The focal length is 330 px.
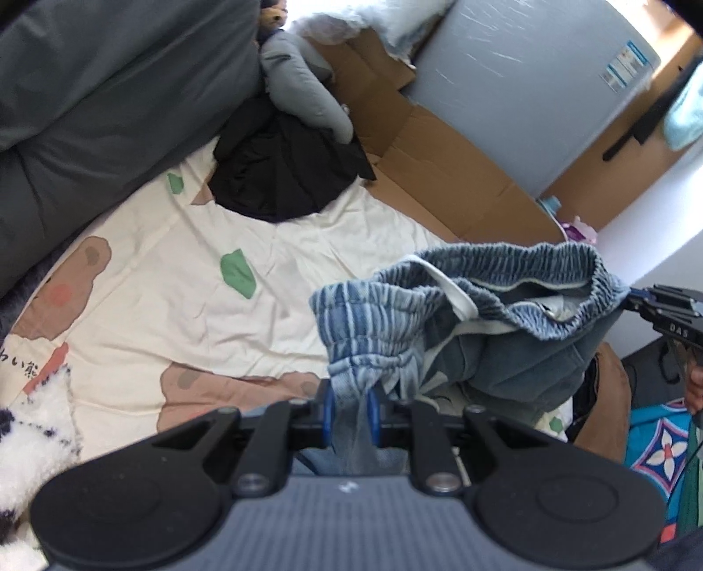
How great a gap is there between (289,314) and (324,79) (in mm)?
591

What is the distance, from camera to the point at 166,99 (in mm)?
370

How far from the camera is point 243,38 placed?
40.3 cm

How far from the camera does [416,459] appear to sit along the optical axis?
0.225ft

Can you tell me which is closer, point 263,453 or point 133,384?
point 263,453

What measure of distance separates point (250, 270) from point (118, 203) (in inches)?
10.56

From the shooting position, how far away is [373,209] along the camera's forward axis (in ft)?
2.193

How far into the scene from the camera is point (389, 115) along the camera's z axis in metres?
0.702

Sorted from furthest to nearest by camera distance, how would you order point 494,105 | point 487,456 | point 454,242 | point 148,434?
point 454,242, point 494,105, point 148,434, point 487,456

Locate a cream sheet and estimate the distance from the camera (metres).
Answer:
(184, 272), 0.421 metres

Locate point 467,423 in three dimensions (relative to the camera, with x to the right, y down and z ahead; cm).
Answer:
(3.6, 3.5, 9.0)

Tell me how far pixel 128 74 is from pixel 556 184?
1107mm

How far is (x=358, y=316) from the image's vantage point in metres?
0.145

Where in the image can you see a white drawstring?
[452, 294]

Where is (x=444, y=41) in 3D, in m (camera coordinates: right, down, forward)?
(0.223, -0.625, 0.544)

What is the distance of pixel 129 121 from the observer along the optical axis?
0.342m

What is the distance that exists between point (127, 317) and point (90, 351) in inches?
2.78

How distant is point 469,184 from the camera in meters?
0.722

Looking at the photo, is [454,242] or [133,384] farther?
[454,242]
